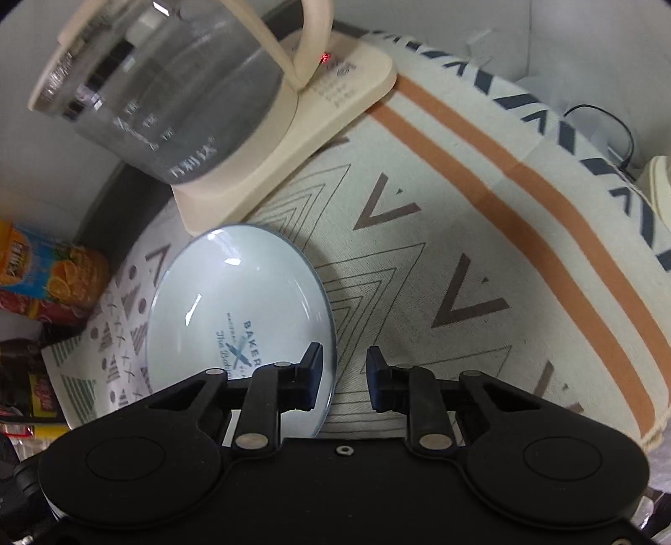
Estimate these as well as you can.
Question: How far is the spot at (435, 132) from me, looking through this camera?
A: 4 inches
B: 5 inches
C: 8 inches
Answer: C: 8 inches

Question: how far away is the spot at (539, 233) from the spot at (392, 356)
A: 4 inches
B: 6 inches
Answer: A: 4 inches

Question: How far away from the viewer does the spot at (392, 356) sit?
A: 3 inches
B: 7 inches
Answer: B: 7 inches

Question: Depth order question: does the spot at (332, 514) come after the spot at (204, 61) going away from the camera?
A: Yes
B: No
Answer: B: No

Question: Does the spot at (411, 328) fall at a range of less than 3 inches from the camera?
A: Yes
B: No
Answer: B: No

